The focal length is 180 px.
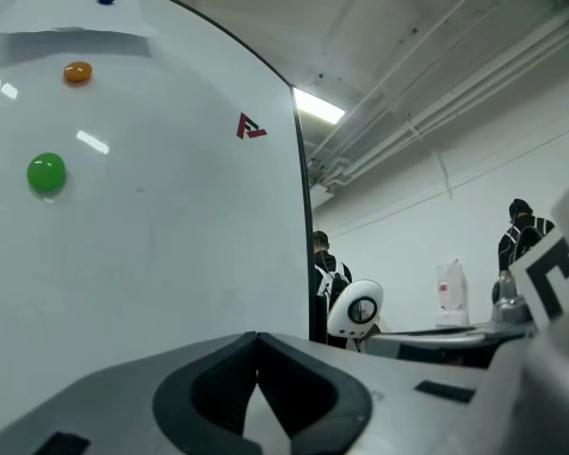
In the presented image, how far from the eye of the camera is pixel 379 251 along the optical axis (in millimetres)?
2597

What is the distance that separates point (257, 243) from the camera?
0.727 feet

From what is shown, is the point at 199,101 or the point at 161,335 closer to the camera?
the point at 161,335

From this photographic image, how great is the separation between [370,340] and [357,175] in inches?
119.75

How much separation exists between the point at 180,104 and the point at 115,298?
21.9 cm

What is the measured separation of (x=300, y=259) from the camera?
11.43 inches

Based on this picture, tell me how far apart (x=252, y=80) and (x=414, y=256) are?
255.4 centimetres

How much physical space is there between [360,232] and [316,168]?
4.435 feet

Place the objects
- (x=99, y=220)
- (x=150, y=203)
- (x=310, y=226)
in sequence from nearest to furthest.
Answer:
(x=99, y=220) < (x=150, y=203) < (x=310, y=226)

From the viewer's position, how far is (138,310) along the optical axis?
10.2cm

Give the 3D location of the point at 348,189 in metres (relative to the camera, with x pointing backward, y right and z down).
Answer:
(-3.486, 1.254, -0.734)

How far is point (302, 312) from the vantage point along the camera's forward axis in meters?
0.265

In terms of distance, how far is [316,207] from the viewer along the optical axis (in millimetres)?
4342

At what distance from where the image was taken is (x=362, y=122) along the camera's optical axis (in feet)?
8.147

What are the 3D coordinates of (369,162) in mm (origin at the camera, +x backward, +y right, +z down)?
(-2583, 1267, -970)

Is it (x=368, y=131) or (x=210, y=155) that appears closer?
(x=210, y=155)

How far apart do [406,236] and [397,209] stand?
1.416ft

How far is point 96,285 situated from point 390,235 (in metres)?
2.944

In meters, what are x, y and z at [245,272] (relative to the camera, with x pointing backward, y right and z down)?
(-0.196, -0.044, 0.051)

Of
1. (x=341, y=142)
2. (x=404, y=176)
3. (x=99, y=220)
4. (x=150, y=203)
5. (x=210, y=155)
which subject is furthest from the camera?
(x=341, y=142)

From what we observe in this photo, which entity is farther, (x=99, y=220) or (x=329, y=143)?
(x=329, y=143)

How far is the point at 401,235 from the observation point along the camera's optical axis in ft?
7.692

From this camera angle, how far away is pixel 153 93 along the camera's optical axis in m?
0.147
